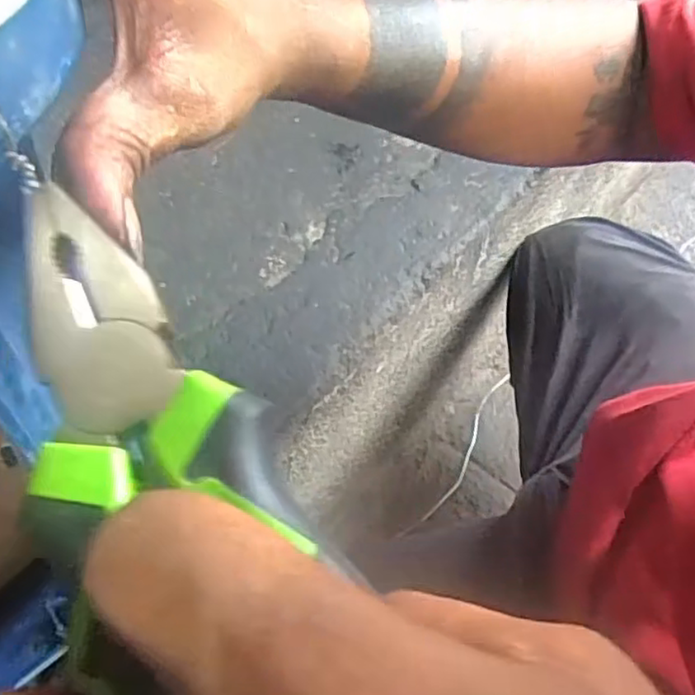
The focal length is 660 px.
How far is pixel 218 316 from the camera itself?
50.7 cm

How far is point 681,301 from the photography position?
52.6cm

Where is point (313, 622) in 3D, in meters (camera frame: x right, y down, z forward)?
(-0.004, 0.032, 0.080)

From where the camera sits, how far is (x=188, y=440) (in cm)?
11.5

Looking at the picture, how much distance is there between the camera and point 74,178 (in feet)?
0.484

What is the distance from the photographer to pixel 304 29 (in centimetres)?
21.1

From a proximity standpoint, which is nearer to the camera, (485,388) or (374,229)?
(374,229)

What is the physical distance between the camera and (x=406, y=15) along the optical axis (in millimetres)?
240

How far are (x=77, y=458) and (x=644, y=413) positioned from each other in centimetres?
32.5

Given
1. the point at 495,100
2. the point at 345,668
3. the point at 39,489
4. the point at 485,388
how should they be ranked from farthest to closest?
the point at 485,388
the point at 495,100
the point at 39,489
the point at 345,668

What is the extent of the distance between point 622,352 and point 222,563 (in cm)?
48.6

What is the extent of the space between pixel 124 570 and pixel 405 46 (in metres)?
0.212

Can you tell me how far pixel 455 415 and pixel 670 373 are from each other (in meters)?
0.361

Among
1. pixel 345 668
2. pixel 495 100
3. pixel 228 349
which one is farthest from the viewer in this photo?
pixel 228 349

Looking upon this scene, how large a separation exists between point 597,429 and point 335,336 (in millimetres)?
194

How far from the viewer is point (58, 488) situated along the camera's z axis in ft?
0.375

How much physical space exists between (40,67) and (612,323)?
48.6 cm

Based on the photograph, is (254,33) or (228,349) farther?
(228,349)

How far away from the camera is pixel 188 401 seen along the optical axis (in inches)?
4.68

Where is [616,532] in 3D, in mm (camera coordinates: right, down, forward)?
(137, 93, 344)

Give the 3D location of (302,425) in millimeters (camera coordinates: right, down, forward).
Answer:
(-33, 55, 484)

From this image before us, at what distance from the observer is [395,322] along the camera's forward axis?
0.519 meters

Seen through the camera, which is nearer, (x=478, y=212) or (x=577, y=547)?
(x=577, y=547)
